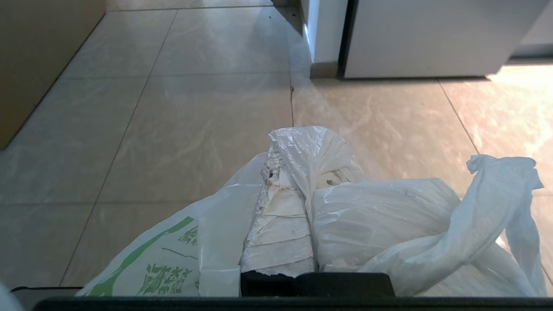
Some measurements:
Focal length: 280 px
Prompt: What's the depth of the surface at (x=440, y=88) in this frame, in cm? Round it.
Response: 110cm

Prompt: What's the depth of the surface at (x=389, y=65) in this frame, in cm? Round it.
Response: 107cm

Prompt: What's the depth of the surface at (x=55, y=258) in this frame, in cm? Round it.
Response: 73cm

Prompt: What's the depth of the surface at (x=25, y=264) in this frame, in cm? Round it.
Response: 72cm

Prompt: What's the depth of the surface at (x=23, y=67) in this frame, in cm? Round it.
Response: 103cm

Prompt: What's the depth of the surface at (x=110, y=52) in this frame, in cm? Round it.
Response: 131cm

